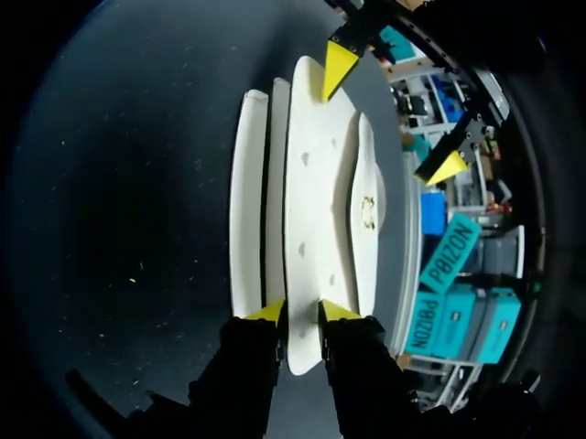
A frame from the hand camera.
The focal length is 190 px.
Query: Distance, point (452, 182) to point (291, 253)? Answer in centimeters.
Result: 266.3 centimeters
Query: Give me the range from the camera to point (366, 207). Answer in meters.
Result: 0.158 meters
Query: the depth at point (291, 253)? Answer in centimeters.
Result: 9.6 centimeters
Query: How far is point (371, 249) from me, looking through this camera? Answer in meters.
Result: 0.166 meters
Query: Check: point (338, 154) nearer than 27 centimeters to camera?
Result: Yes
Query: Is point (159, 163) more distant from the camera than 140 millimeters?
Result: No
